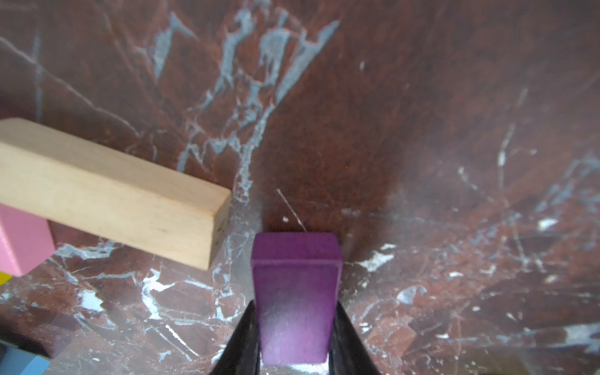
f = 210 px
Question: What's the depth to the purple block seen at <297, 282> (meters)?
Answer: I'd estimate 0.068 meters.

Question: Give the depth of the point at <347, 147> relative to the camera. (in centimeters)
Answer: I'd estimate 6.2 centimeters.

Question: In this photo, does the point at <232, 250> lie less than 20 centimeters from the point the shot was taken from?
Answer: yes

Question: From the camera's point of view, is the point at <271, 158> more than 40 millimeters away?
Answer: yes

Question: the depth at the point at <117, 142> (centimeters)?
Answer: The depth is 7.1 centimeters.

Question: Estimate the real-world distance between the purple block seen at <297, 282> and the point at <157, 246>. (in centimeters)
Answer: They're about 4.9 centimeters apart.

